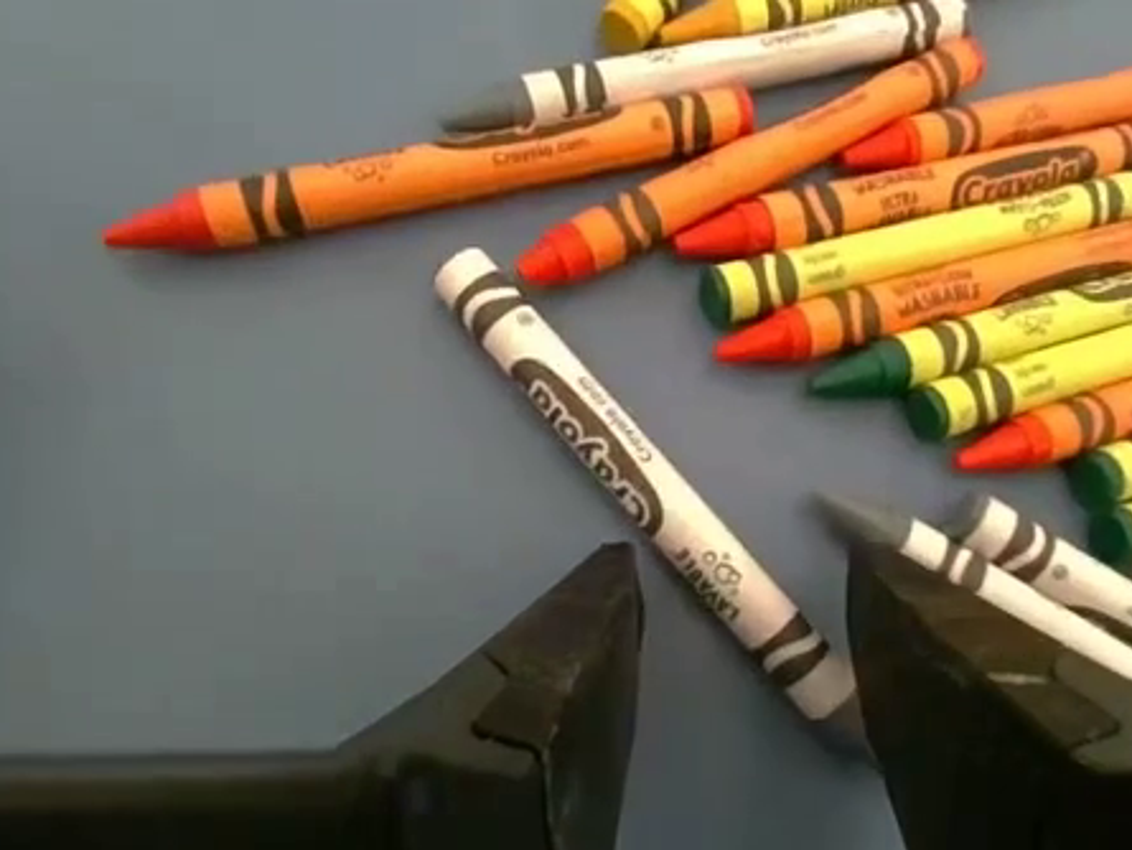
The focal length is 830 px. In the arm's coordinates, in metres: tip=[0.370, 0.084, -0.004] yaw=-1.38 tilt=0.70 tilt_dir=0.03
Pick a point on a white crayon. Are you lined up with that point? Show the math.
White crayon: pixel (624, 479)
Where the gripper would land if lowered vertically: (743, 595)
Error right in the image ≈ -0.016 m
Error up in the image ≈ 0.014 m
Image right, in the arm's axes = (cos(yaw), sin(yaw)) = (cos(-1.38), sin(-1.38)) = (0.190, -0.982)
Image up, in the arm's axes = (-sin(yaw), cos(yaw)) = (0.982, 0.190)
Move = error right · image right + error up · image up = -0.016 · (0.190, -0.982) + 0.014 · (0.982, 0.190) = (0.011, 0.018) m
New position = tip + move = (0.370, 0.084) + (0.011, 0.018) = (0.381, 0.102) m
Length of the move = √(0.011² + 0.018²) = 0.021 m
Lined up (within 0.02 m)? 0.021 ≥ 0.02, so no
